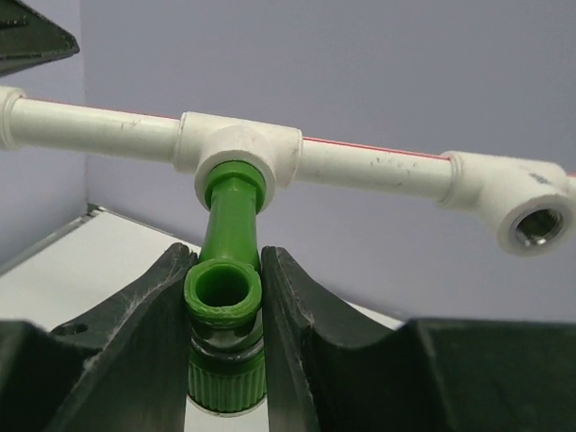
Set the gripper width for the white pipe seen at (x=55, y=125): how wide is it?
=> Something like 0.022 m.
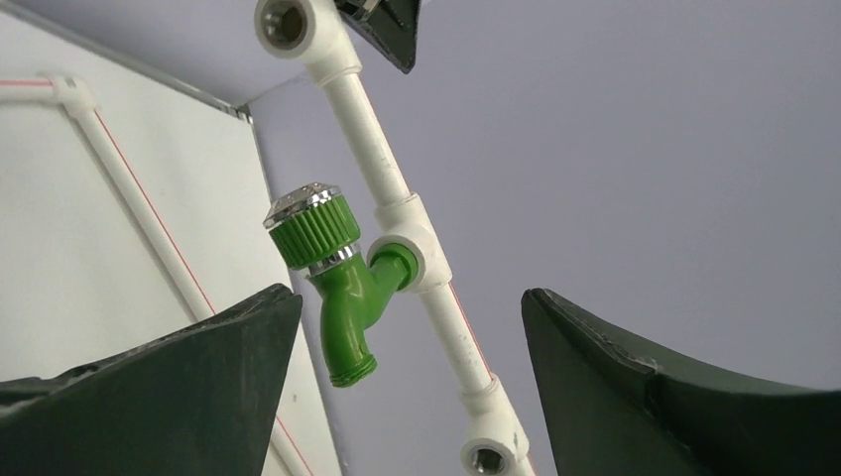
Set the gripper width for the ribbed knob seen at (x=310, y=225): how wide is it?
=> Something like 0.035 m.
